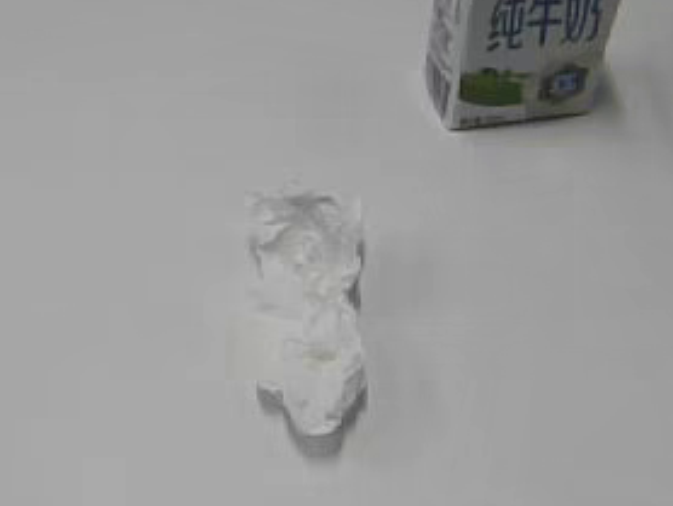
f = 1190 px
* **the point at column 54, row 64 z-depth:** 51.0 cm
* **the point at column 308, row 284 camera range:** 40.6 cm
* **measured depth of the point at column 153, row 393:** 39.4 cm
* **line length the point at column 54, row 64 to the point at column 153, row 393:** 18.3 cm
* **depth reading for the point at column 587, row 76:** 49.2 cm
* **distance from camera to the point at column 473, row 475:** 38.0 cm
* **measured distance the point at column 308, row 284 to the point at column 301, row 59:** 14.9 cm
* **the point at column 473, row 475 to the point at column 35, row 32 dist:** 28.4 cm
